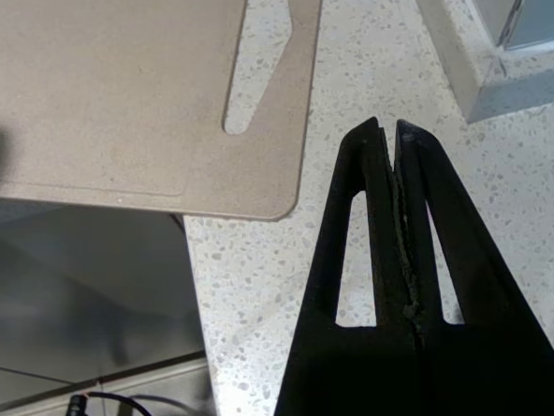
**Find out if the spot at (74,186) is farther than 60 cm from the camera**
no

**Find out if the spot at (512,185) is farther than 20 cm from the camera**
yes

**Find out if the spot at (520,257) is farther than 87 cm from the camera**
no

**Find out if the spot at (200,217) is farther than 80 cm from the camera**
no

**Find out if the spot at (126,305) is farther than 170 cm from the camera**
no

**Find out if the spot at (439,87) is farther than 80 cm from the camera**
no

